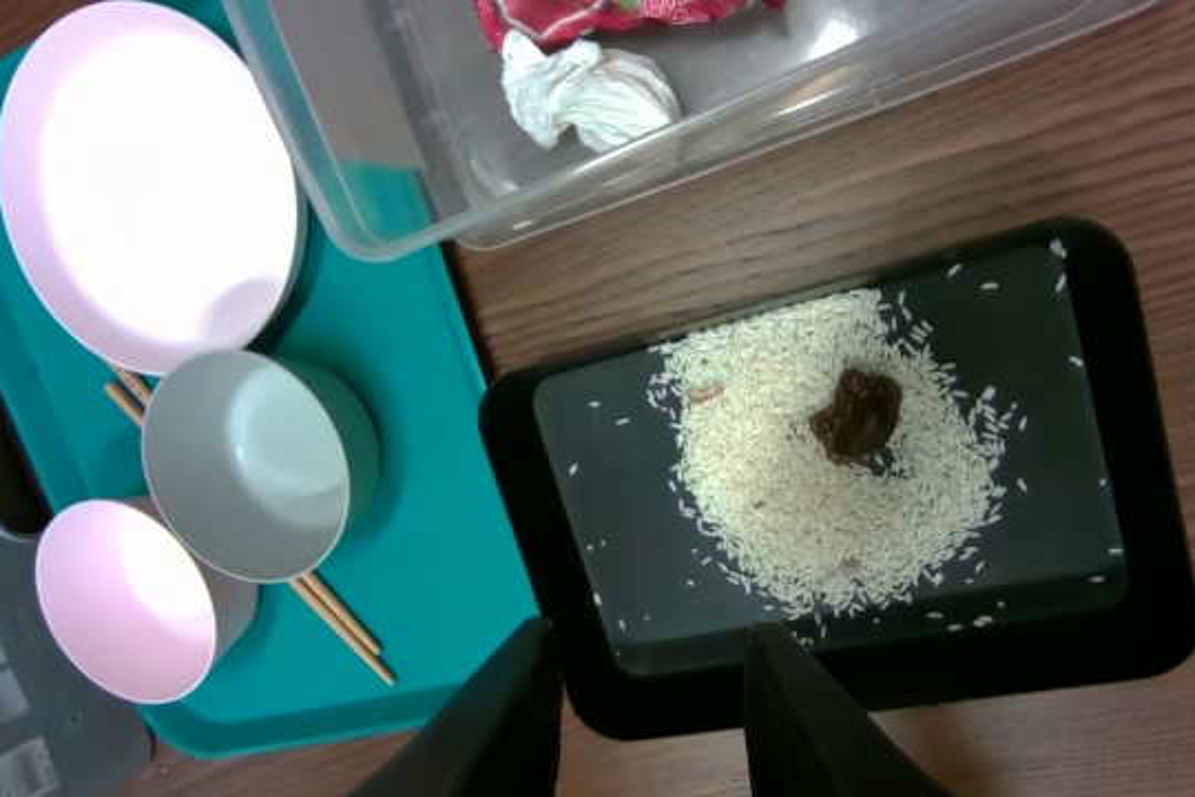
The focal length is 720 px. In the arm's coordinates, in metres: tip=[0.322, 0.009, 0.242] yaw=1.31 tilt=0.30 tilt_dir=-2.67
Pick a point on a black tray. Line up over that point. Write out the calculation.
Black tray: pixel (1085, 587)
Where the gripper would land: (761, 365)
Error right in the picture ≈ 0.148 m
Error up in the picture ≈ -0.095 m
Picture right, in the arm's axes = (cos(yaw), sin(yaw)) = (cos(1.31), sin(1.31)) = (0.258, 0.966)
Picture up, in the arm's axes = (-sin(yaw), cos(yaw)) = (-0.966, 0.258)
Move = error right * picture right + error up * picture up = 0.148 * (0.258, 0.966) + (-0.095) * (-0.966, 0.258) = (0.130, 0.118) m
Target = tip + move = (0.322, 0.009) + (0.130, 0.118) = (0.452, 0.127) m
Distance to move = sqrt(0.130^2 + 0.118^2) = 0.176 m
Lined up to begin with (within 0.02 m)? 0.176 >= 0.02, so no
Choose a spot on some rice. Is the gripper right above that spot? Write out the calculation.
Rice: pixel (868, 530)
Where the gripper would land: (761, 365)
Error right in the picture ≈ 0.052 m
Error up in the picture ≈ -0.075 m
Picture right, in the arm's axes = (cos(yaw), sin(yaw)) = (cos(1.31), sin(1.31)) = (0.258, 0.966)
Picture up, in the arm's axes = (-sin(yaw), cos(yaw)) = (-0.966, 0.258)
Move = error right * picture right + error up * picture up = 0.052 * (0.258, 0.966) + (-0.075) * (-0.966, 0.258) = (0.086, 0.031) m
Target = tip + move = (0.322, 0.009) + (0.086, 0.031) = (0.408, 0.040) m
Distance to move = sqrt(0.086^2 + 0.031^2) = 0.091 m
Lined up (within 0.02 m)? 0.091 >= 0.02, so no
